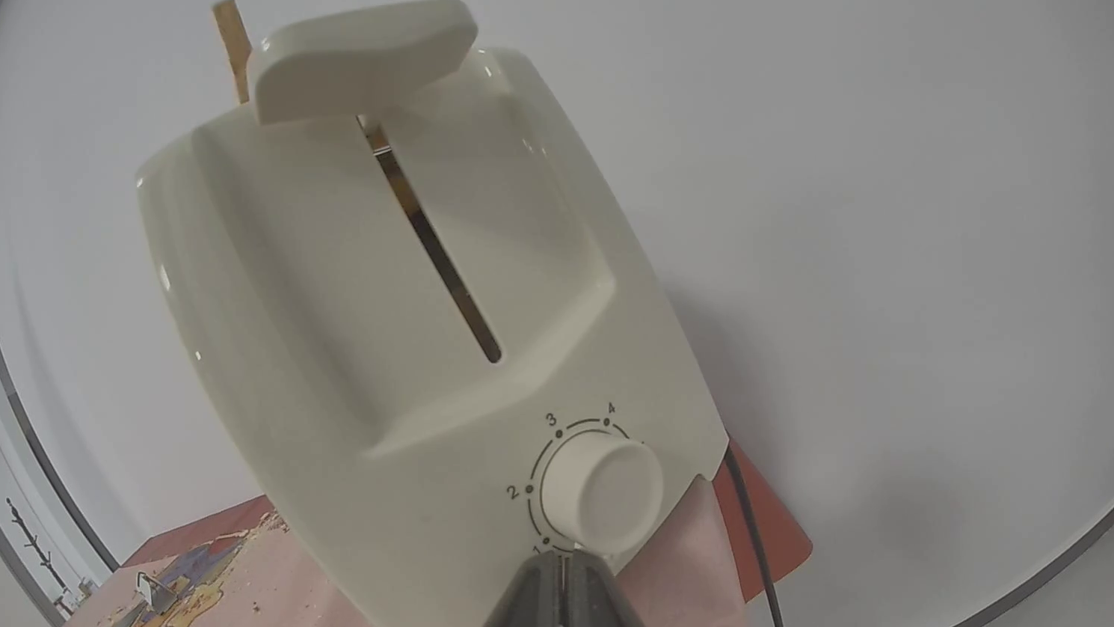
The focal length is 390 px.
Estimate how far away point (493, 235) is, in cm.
9.2
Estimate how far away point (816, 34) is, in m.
0.187
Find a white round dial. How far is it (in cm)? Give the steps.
Location: (596, 491)
Endpoints: (577, 547), (623, 436)
Apparent size = sqrt((623 - 577)^2 + (547 - 436)^2) = 120 px
Real size ≈ 2.7 cm
Depth = focal length * real size / apparent size = 390 * 2.7 / 120 = 8.8 cm
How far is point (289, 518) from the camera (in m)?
0.063
